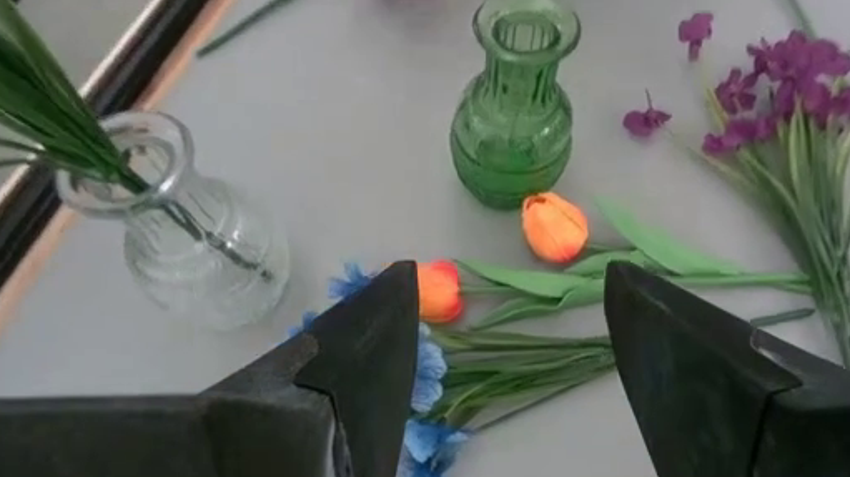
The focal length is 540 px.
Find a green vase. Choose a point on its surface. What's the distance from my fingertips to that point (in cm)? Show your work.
Where the fingertips would meet: at (512, 289), depth: about 11.0 cm
Green vase: at (511, 130), depth: about 28.3 cm
Forward = object depth - fingertip depth = 28.3 - 11.0 = 17.3 cm
Right of the fingertips: about 1.6 cm
Down from the fingertips: about -5.3 cm
Distance = sqrt(forward^2 + right^2 + down^2) = sqrt(17.3^2 + 1.6^2 + (-5.3)^2) = 18.2 cm
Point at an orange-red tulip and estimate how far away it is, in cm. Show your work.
Pixel: (551, 216)
Edge pixels: (555, 195), (555, 261)
Size in pixels = 261 - 195 = 66 px
True size: about 3.9 cm
Distance = focal length * true size / size in pixels = 540 * 3.9 / 66 = 31.9 cm
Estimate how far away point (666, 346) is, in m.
0.08
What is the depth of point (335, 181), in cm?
36.5
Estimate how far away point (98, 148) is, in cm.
20.2
